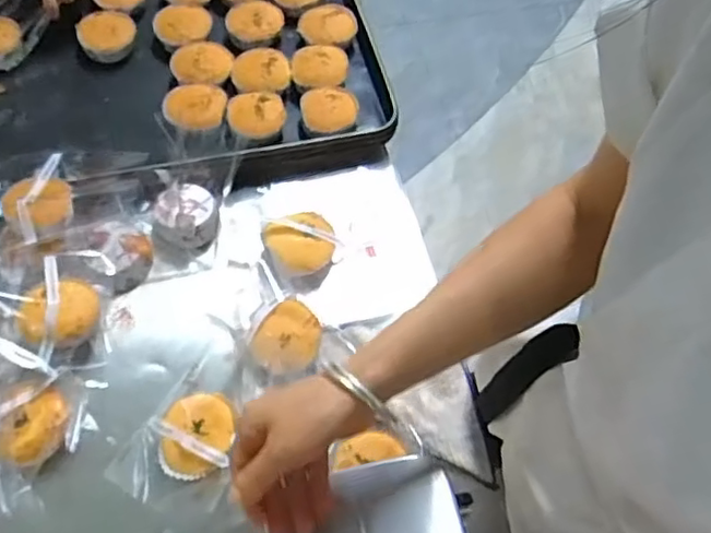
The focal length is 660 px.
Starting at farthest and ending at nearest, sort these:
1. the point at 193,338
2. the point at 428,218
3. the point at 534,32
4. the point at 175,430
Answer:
the point at 534,32
the point at 428,218
the point at 193,338
the point at 175,430

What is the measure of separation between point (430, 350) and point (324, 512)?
0.15 meters

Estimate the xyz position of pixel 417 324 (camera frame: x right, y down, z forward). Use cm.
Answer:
(4.3, 4.1, 46.8)

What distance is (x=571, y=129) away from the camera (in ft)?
6.01

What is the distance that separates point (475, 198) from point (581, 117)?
1.339ft

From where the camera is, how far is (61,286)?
0.70m

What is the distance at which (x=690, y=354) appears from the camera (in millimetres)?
308

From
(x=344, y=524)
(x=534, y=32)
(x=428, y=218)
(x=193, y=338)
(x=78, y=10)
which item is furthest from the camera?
(x=534, y=32)

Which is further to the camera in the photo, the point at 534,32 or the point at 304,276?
the point at 534,32

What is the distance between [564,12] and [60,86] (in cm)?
171.7

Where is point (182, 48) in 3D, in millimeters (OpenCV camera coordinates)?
(-236, -298, 876)

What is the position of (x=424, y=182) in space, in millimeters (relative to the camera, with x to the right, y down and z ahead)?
(184, -225, 1767)

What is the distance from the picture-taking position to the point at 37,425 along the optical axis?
0.65 m

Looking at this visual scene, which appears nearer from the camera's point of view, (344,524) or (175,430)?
(344,524)

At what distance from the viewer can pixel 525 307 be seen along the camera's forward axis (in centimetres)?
48.2

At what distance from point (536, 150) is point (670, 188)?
1.55 meters

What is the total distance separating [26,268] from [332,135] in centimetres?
39.6

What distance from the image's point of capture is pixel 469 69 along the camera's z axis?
6.481 feet

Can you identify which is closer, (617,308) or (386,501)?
(617,308)

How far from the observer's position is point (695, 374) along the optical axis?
30.6 cm

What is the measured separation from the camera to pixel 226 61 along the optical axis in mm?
876

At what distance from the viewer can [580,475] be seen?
0.48 m

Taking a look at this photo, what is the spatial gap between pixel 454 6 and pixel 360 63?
1.36m
